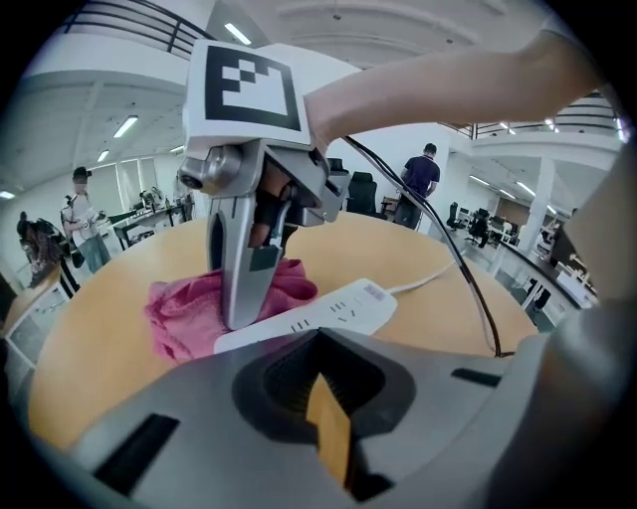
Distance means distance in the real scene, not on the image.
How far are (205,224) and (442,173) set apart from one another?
3.53 metres

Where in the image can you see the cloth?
(183,312)

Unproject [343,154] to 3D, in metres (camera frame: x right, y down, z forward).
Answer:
(0.462, -1.733, 2.327)

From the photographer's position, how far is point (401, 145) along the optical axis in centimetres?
210.8

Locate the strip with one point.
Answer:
[319, 312]

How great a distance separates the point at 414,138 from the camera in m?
2.00

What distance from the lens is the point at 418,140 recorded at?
6.571ft

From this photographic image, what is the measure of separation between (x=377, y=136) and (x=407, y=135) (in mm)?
557

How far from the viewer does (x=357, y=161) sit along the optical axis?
2354 mm

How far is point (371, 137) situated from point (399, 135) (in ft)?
1.68

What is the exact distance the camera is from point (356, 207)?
8.358ft

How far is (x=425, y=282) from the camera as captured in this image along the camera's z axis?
0.24 meters

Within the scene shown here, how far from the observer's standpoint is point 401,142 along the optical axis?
208.4 centimetres

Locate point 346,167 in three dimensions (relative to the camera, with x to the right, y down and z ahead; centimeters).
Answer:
(52.0, -152.6, 241.9)

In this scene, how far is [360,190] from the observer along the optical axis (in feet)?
8.07
